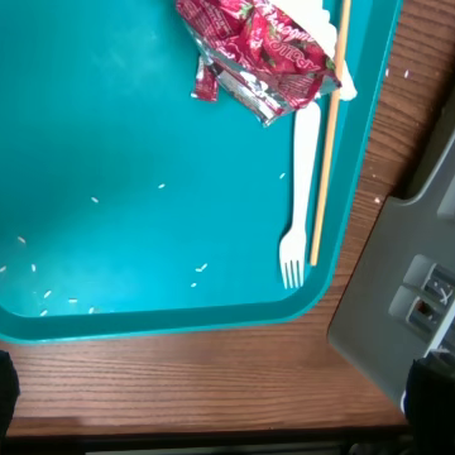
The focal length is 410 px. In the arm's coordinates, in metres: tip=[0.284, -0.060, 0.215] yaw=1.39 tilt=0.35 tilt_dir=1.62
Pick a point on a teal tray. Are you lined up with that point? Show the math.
Teal tray: at (66, 71)
Going straight down, the gripper lands at: (107, 166)
Error right in the picture ≈ -0.021 m
Error up in the picture ≈ 0.062 m
Picture right, in the arm's axes = (cos(yaw), sin(yaw)) = (cos(1.39), sin(1.39)) = (0.180, 0.984)
Picture up, in the arm's axes = (-sin(yaw), cos(yaw)) = (-0.984, 0.180)
Move = error right × picture right + error up × picture up = -0.021 × (0.180, 0.984) + 0.062 × (-0.984, 0.180) = (-0.065, -0.010) m
Target = tip + move = (0.284, -0.060) + (-0.065, -0.010) = (0.219, -0.070) m
Length of the move = √((-0.065)² + (-0.010)²) = 0.066 m
Lined up (within 0.02 m)? 0.066 ≥ 0.02, so no
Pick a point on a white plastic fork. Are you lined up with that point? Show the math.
White plastic fork: at (288, 266)
Going straight down, the gripper lands at: (107, 166)
Error right in the picture ≈ 0.149 m
Error up in the picture ≈ -0.100 m
Picture right, in the arm's axes = (cos(yaw), sin(yaw)) = (cos(1.39), sin(1.39)) = (0.180, 0.984)
Picture up, in the arm's axes = (-sin(yaw), cos(yaw)) = (-0.984, 0.180)
Move = error right × picture right + error up × picture up = 0.149 × (0.180, 0.984) + (-0.100) × (-0.984, 0.180) = (0.125, 0.129) m
Target = tip + move = (0.284, -0.060) + (0.125, 0.129) = (0.409, 0.069) m
Length of the move = √(0.125² + 0.129²) = 0.180 m
Lined up (within 0.02 m)? 0.180 ≥ 0.02, so no
